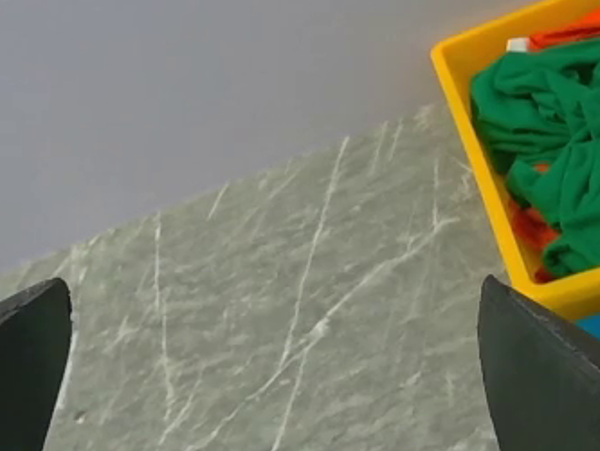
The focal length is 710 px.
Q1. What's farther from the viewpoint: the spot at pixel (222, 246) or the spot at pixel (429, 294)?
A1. the spot at pixel (222, 246)

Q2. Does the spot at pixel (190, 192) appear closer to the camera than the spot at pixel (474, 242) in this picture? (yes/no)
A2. no

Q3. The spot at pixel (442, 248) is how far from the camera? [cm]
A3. 58.9 centimetres

